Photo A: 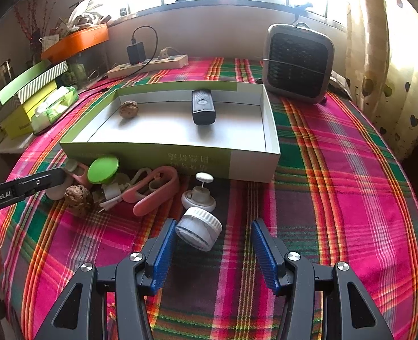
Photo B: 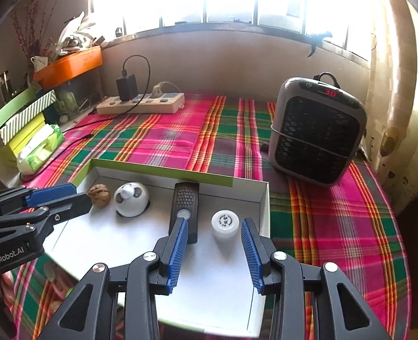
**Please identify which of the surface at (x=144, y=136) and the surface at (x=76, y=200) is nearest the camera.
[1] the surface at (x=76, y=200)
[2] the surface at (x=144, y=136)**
[1] the surface at (x=76, y=200)

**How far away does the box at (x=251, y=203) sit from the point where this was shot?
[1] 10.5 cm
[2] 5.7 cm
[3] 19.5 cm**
[3] 19.5 cm

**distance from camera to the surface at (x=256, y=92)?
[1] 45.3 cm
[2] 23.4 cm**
[1] 45.3 cm

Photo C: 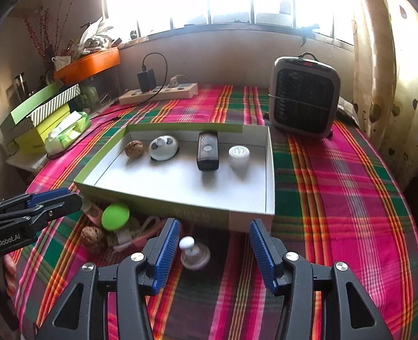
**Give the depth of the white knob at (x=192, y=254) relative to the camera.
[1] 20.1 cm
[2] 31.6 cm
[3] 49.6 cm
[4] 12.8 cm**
[4] 12.8 cm

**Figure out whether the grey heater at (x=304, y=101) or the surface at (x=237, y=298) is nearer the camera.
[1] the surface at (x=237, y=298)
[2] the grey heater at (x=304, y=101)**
[1] the surface at (x=237, y=298)

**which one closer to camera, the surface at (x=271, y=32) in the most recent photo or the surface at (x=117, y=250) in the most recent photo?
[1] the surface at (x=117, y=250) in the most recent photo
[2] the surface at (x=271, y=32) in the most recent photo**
[1] the surface at (x=117, y=250) in the most recent photo

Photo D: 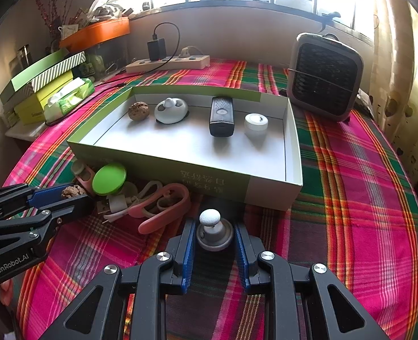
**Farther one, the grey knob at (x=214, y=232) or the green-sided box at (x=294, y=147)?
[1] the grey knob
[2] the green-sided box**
[2] the green-sided box

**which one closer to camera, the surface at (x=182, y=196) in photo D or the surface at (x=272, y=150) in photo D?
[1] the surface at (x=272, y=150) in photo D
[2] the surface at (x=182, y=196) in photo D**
[2] the surface at (x=182, y=196) in photo D

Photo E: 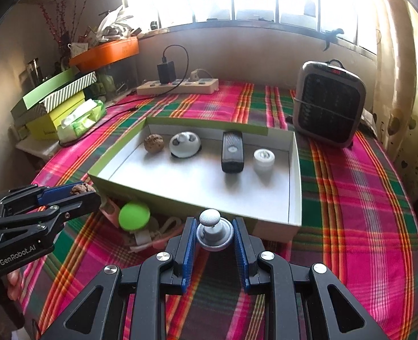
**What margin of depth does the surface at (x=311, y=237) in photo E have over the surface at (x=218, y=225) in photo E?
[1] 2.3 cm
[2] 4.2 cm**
[2] 4.2 cm

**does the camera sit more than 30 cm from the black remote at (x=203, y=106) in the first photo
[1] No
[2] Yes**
[1] No

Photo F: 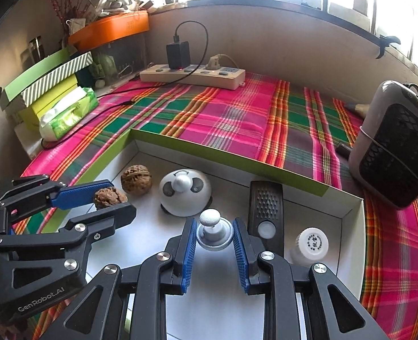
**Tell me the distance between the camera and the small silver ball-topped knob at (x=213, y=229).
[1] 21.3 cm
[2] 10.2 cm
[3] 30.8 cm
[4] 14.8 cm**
[2] 10.2 cm

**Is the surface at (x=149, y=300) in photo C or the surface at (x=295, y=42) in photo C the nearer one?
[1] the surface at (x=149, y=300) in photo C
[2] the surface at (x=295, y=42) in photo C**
[1] the surface at (x=149, y=300) in photo C

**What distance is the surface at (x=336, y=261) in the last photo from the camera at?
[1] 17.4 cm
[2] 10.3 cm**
[2] 10.3 cm

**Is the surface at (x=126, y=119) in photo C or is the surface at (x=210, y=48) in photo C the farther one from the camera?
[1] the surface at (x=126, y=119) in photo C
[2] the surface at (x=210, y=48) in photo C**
[2] the surface at (x=210, y=48) in photo C

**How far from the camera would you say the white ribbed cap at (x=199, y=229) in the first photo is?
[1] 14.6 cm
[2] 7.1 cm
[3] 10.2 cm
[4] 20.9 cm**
[3] 10.2 cm

